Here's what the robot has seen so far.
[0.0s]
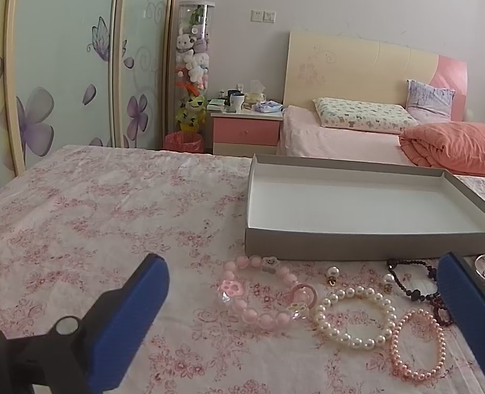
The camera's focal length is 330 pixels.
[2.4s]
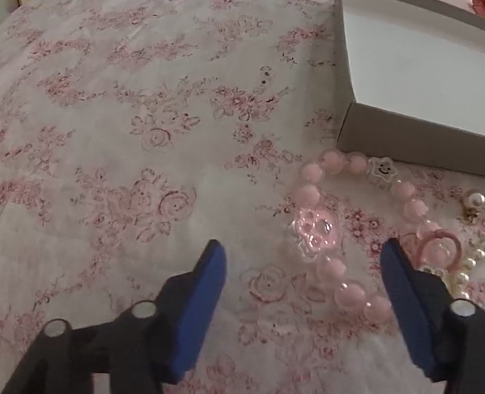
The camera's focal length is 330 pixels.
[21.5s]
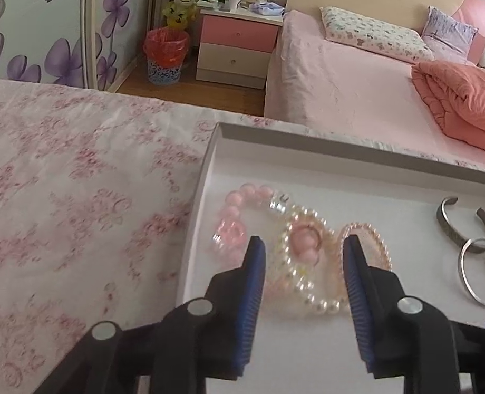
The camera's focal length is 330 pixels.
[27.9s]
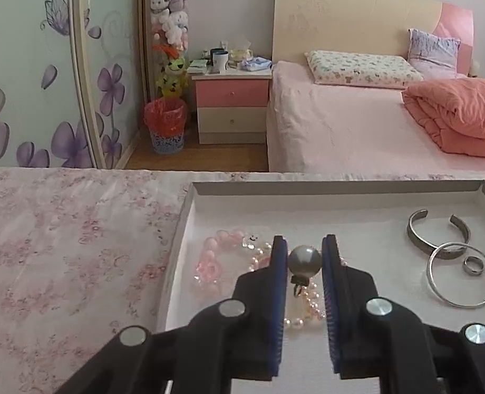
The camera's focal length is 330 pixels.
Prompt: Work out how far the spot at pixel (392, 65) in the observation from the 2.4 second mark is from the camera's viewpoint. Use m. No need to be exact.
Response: Estimated at 0.2 meters.

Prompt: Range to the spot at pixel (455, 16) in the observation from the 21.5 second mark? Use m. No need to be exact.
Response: The camera is 1.6 meters from the spot at pixel (455, 16) in the observation from the 21.5 second mark.

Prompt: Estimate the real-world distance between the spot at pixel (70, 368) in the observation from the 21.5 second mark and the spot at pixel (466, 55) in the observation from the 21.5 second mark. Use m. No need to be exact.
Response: It comes to 2.4 meters.

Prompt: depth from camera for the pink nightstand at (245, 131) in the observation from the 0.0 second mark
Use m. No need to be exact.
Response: Approximately 2.1 meters.

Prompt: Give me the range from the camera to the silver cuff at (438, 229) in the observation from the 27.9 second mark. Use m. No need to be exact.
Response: Its depth is about 0.3 meters.

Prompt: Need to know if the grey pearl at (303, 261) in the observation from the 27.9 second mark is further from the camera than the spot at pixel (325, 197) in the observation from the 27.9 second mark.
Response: no

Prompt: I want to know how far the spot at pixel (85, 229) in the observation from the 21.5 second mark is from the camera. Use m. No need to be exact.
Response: 0.2 meters from the camera.

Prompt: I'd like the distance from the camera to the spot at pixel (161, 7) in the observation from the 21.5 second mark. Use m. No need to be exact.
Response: I'd say 1.8 meters.

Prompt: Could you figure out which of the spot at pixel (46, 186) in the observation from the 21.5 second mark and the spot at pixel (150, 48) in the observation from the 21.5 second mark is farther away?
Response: The spot at pixel (150, 48) in the observation from the 21.5 second mark is the farther one.

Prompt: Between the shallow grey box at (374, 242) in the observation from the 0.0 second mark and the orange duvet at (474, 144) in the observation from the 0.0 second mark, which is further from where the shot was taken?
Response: The orange duvet, it's more distant.

